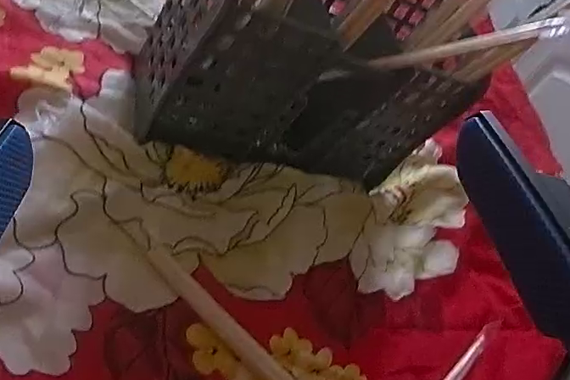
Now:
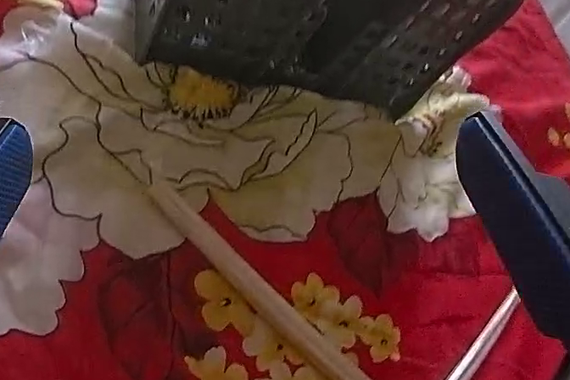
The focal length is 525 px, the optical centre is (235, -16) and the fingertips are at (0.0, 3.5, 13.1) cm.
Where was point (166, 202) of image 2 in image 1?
[161, 264]
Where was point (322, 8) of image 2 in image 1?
[304, 98]
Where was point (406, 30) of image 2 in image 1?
[380, 115]
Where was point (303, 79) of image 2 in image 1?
[285, 156]
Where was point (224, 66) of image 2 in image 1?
[215, 145]
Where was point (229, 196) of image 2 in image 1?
[217, 260]
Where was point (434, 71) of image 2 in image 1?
[406, 148]
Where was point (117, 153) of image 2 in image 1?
[120, 221]
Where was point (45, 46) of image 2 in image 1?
[57, 125]
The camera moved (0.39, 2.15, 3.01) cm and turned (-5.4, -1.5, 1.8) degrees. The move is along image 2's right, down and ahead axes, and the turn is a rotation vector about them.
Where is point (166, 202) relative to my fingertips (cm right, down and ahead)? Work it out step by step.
In image 1: (161, 264)
Lens distortion: too large to triangulate
Depth: about 19.4 cm
Right of the camera: about -2.8 cm
Down from the camera: about 8.6 cm
Offset = (right, down, depth) - fingertips = (-2.8, 8.6, 19.4) - (0.0, 3.5, 13.1) = (-2.8, 5.1, 6.3) cm
Between the fingers? no
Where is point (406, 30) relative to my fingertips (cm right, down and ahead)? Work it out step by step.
In image 1: (380, 115)
Lens distortion: too large to triangulate
Depth: about 25.7 cm
Right of the camera: about 8.7 cm
Down from the camera: about 2.4 cm
Offset = (right, down, depth) - fingertips = (8.7, 2.4, 25.7) - (0.0, 3.5, 13.1) = (8.7, -1.1, 12.6) cm
Between the fingers? no
